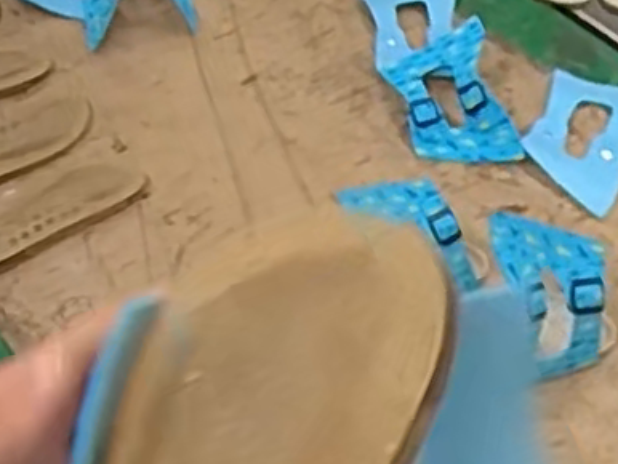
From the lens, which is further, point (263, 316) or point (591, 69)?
point (591, 69)

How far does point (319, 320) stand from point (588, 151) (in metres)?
0.891

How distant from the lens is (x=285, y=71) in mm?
1185

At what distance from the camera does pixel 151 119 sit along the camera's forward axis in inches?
45.14

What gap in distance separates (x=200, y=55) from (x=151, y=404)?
97.5cm

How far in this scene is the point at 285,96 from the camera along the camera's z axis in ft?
3.807

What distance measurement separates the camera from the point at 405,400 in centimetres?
23.2

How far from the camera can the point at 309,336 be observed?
0.825ft

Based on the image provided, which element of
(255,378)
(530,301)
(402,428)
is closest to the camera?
(402,428)

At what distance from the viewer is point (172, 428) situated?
0.885 feet

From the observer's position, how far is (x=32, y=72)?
47.45 inches

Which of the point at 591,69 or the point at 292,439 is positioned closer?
the point at 292,439

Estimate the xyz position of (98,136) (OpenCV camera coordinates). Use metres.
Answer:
(-0.251, -0.113, 1.133)

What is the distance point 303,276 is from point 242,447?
0.156 ft

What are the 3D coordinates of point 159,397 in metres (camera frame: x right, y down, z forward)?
(-0.042, 0.046, 0.273)

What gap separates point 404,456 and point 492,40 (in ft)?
3.315

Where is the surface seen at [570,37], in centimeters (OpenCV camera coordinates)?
(31.5, -23.7, 120.0)

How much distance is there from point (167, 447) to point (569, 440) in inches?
27.76

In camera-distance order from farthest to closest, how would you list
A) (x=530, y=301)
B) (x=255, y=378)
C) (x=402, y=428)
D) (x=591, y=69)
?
(x=591, y=69), (x=530, y=301), (x=255, y=378), (x=402, y=428)

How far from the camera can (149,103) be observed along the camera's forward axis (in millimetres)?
1160

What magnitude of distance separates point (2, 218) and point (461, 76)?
1.771 feet

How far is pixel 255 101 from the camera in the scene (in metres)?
1.154

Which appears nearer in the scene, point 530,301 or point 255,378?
point 255,378
